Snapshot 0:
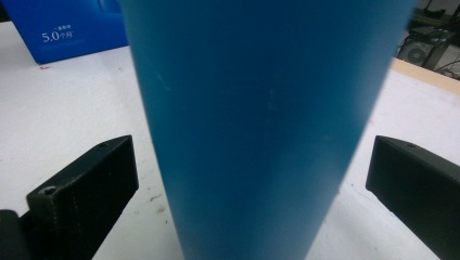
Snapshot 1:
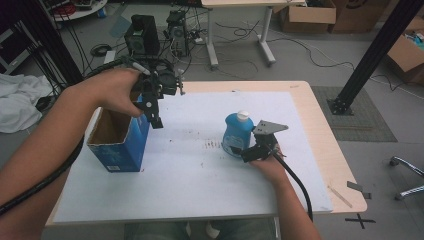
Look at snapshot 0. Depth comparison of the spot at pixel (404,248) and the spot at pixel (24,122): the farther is the spot at pixel (24,122).
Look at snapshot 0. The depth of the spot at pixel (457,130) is 21.4 centimetres.
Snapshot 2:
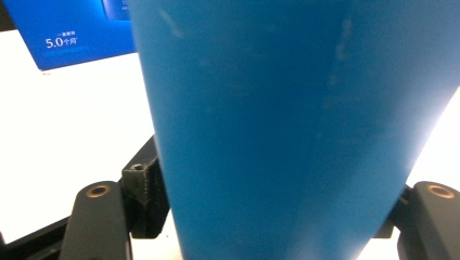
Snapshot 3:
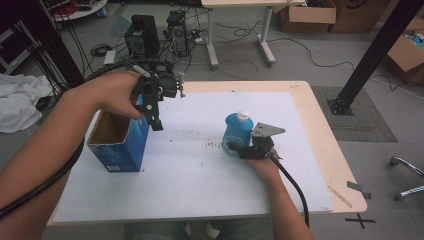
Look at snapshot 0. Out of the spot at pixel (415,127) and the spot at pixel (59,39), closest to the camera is the spot at pixel (415,127).
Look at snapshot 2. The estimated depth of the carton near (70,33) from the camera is 28.1 centimetres.
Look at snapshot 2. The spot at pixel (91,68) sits 29.5 centimetres from the camera.
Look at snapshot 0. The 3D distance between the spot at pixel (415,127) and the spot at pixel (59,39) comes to 40.1 centimetres.
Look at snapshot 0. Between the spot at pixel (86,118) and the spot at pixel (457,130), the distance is 34.0 centimetres.
